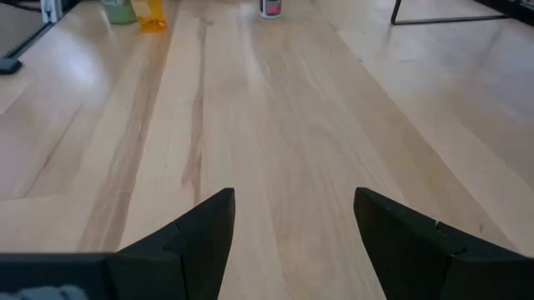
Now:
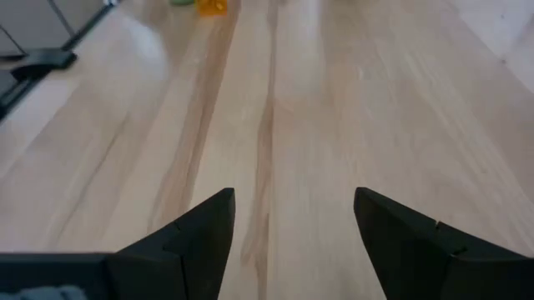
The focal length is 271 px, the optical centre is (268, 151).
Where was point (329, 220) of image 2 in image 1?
[244, 155]
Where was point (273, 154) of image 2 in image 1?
[204, 122]
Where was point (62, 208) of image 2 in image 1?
[29, 171]
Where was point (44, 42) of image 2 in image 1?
out of view
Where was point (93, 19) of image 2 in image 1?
[31, 34]
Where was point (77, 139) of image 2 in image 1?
[34, 125]
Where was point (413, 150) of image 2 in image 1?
[301, 112]
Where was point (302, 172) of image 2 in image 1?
[225, 131]
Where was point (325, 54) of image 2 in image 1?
[243, 58]
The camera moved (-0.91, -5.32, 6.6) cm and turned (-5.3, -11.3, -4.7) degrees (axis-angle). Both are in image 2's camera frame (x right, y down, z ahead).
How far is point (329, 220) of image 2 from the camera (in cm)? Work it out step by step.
In image 1: (244, 155)
Lens distortion: small
Without the rotation = (244, 155) rotated by (5.3, 11.3, 4.7) degrees = (298, 130)
Parallax in y = 130 − 220 = -90 px
Pixels from centre = 130 − 151 = -21 px
Depth = (focal length × move down − pixels from centre × move ahead) / parallax = (271 × (-5.32) − (-21) × 6.6) / (-90) = (-1441.72 − (-138.6)) / (-90) = -1303.12 / (-90) = 14.5 cm
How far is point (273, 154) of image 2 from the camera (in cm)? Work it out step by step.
In image 1: (204, 122)
Lens distortion: small
Without the rotation = (204, 122) rotated by (5.3, 11.3, 4.7) degrees = (262, 94)
Parallax in y = 94 − 154 = -60 px
Pixels from centre = 94 − 151 = -57 px
Depth = (focal length × move down − pixels from centre × move ahead) / parallax = (271 × (-5.32) − (-57) × 6.6) / (-60) = (-1441.72 − (-376.2)) / (-60) = -1065.52 / (-60) = 17.8 cm
